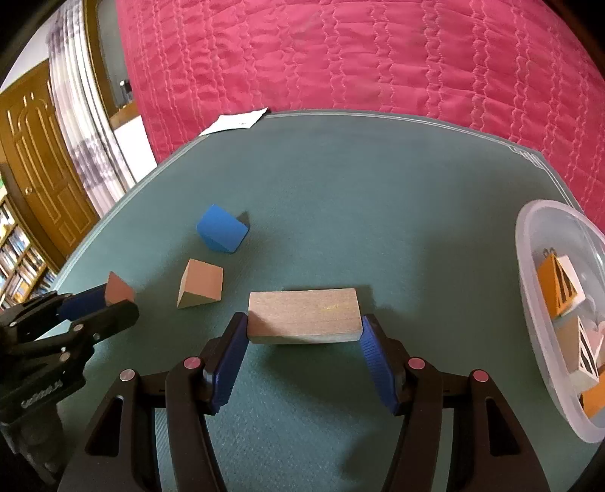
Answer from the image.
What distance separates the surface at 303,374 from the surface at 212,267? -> about 103 millimetres
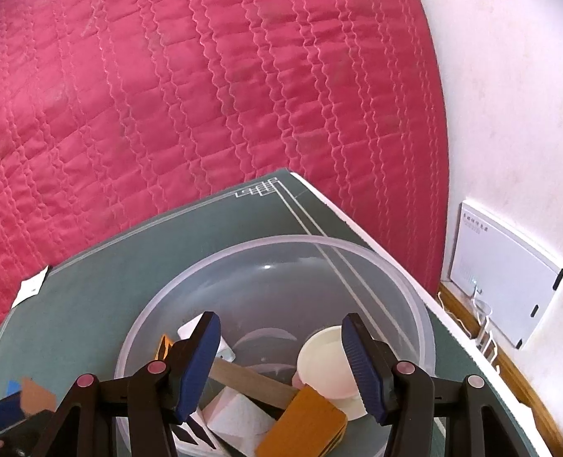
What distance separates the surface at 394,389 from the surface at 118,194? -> about 565 millimetres
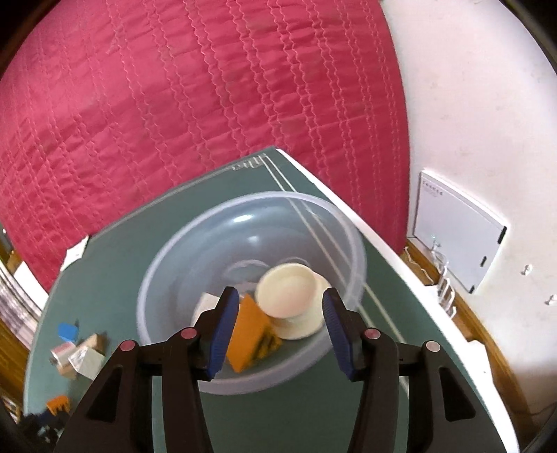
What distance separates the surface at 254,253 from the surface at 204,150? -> about 389 millimetres
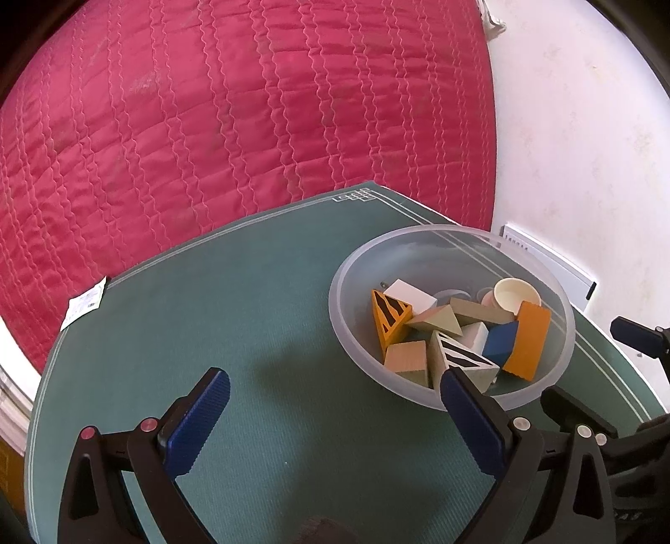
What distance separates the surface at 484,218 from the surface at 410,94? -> about 502 millimetres
